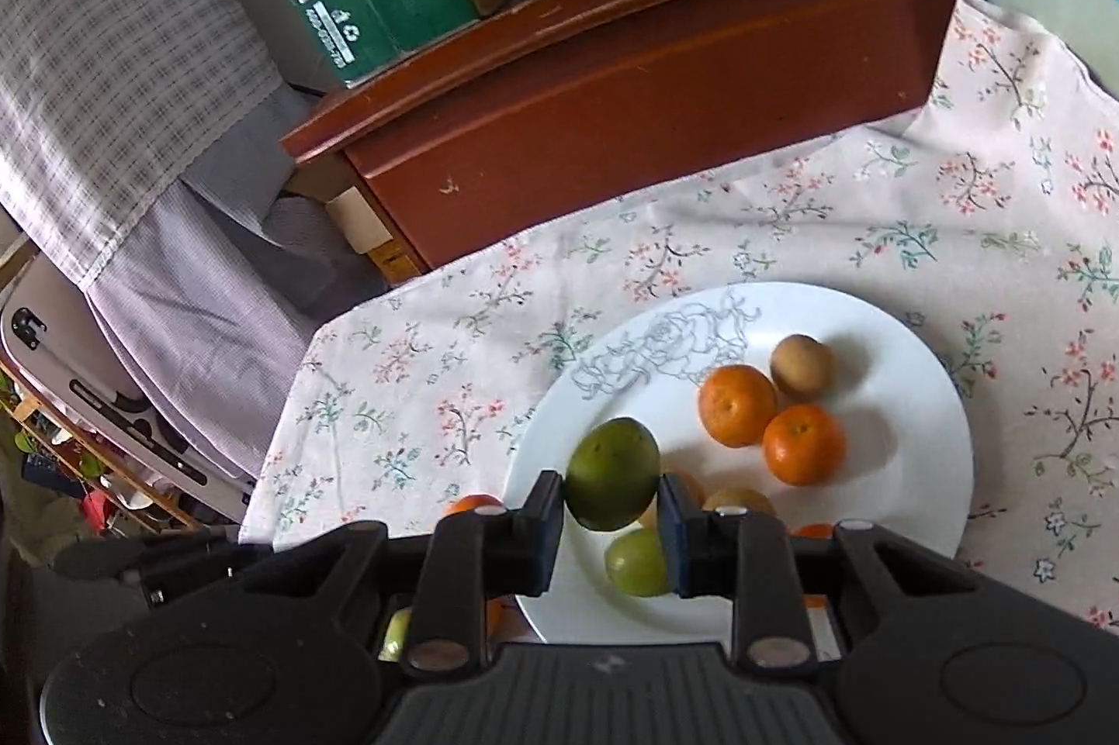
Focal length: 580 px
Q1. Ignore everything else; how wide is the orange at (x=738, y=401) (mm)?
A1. about 32 mm

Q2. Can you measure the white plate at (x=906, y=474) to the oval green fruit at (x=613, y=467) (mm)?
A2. about 130 mm

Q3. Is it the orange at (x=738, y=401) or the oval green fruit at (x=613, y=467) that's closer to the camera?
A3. the oval green fruit

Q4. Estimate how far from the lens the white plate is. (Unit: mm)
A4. about 199 mm

